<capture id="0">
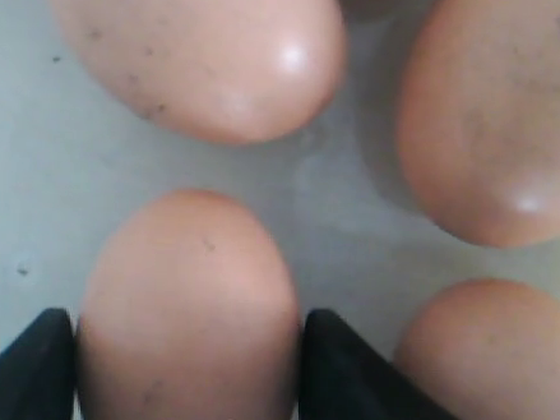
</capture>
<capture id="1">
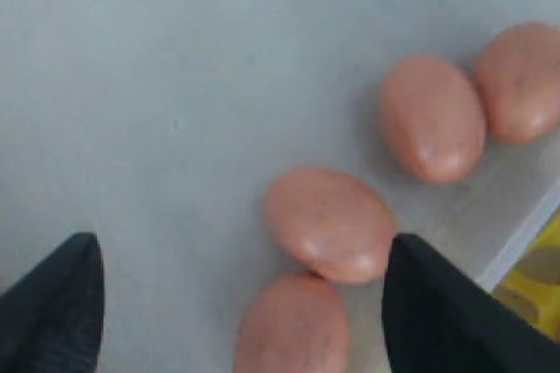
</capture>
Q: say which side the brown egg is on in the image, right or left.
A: right
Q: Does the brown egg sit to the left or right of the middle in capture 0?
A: left
